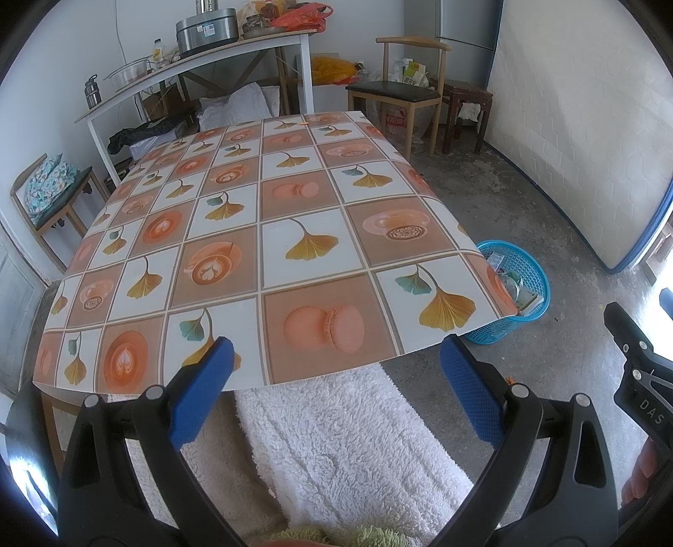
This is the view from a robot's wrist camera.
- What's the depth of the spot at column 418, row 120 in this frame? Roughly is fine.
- 55 inches
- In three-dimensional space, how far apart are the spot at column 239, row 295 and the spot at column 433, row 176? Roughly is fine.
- 50 inches
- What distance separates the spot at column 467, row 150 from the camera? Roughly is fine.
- 58 inches
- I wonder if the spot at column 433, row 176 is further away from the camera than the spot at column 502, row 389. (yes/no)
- Yes
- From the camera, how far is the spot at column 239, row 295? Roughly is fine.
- 9 inches
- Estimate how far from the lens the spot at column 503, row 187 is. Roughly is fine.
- 47 inches
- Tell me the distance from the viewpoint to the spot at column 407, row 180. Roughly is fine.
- 13 inches
